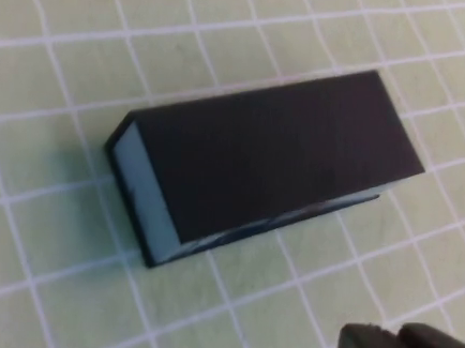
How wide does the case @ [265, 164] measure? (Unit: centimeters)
around 7.0 centimetres
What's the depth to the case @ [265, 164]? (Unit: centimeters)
around 31.7 centimetres
